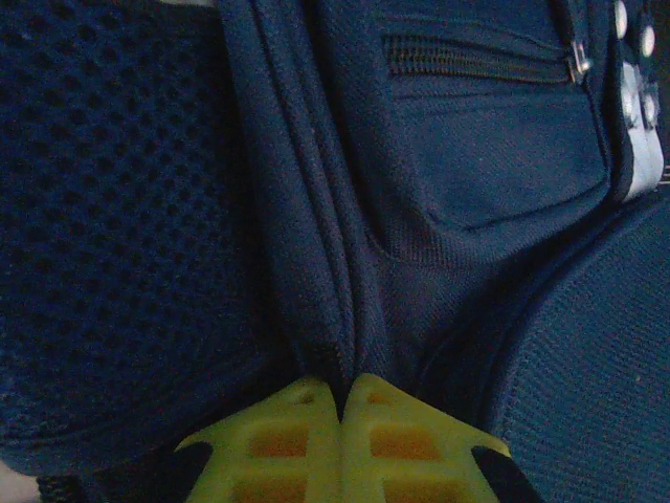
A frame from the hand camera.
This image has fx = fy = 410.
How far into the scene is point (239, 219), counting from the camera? around 8.2 cm
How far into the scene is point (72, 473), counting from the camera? around 6.7 cm
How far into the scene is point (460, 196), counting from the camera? around 11.3 cm
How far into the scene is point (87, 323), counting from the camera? around 6.6 cm
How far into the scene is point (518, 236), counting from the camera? around 12.6 cm
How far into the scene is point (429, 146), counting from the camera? around 10.6 cm
